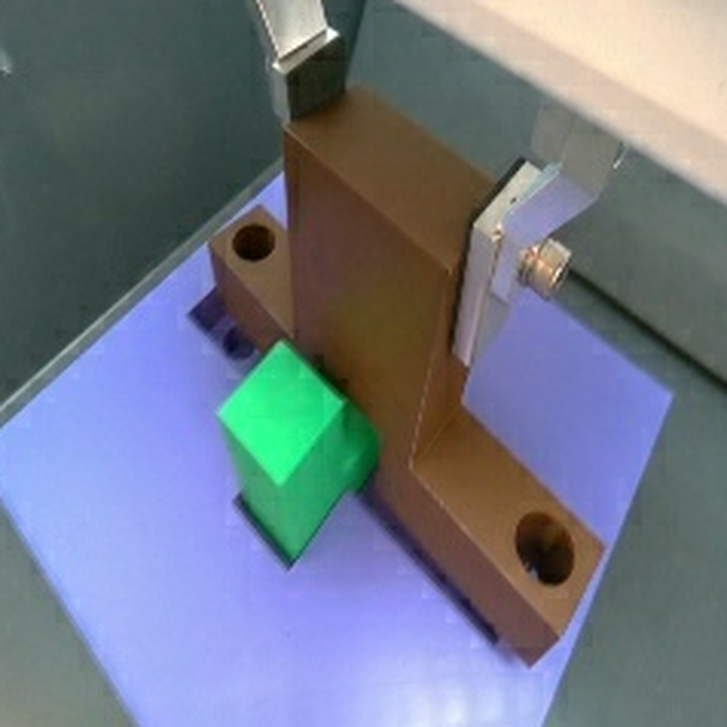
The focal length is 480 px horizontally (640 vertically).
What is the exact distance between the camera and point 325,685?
17.1cm

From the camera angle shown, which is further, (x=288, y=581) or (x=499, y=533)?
(x=288, y=581)

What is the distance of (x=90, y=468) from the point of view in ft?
0.67

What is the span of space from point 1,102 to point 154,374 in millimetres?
132

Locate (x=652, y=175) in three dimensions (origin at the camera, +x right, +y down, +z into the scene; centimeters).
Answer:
(18.5, -9.1, 30.2)

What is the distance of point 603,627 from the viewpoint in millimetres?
236

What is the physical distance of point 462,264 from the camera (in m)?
0.11

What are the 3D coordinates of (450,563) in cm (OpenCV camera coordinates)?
(3.2, 5.5, 17.5)

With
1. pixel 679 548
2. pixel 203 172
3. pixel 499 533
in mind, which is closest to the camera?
pixel 499 533

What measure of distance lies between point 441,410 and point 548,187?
7.7cm

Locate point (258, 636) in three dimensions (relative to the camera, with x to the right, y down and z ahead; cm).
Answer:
(-3.9, 7.6, 17.7)

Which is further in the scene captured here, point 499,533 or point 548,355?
point 548,355

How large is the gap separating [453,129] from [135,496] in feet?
0.94

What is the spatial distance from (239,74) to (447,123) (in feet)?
0.51

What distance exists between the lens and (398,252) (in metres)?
0.12

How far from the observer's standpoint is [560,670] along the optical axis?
0.578 feet

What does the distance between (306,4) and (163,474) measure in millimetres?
150

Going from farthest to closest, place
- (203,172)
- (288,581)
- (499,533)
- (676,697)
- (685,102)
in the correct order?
1. (203,172)
2. (676,697)
3. (288,581)
4. (499,533)
5. (685,102)

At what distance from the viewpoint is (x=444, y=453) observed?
169 millimetres

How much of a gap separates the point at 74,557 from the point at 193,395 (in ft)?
0.22

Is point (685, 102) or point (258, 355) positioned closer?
point (685, 102)

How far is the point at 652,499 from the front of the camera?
10.49 inches

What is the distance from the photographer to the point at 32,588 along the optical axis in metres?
0.23
